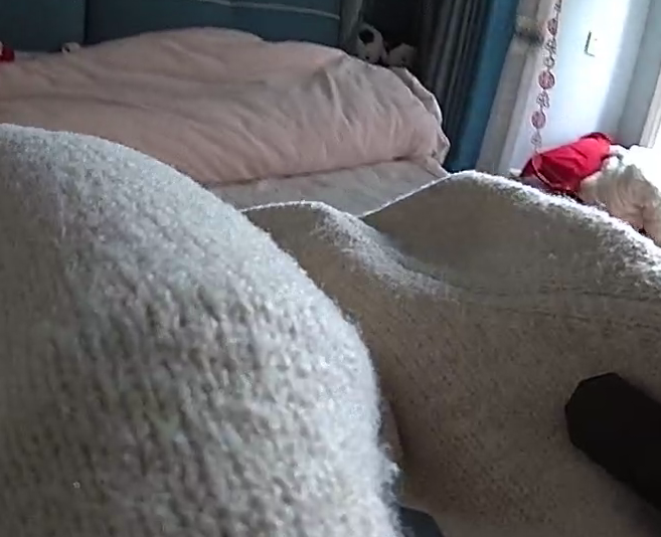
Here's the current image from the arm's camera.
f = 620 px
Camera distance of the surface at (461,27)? Approximately 211.2 cm
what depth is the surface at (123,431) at Approximately 6.9 cm
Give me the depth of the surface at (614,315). Approximately 12.0 cm
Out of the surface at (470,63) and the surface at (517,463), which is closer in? The surface at (517,463)
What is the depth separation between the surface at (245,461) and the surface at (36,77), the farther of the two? Approximately 113.7 cm
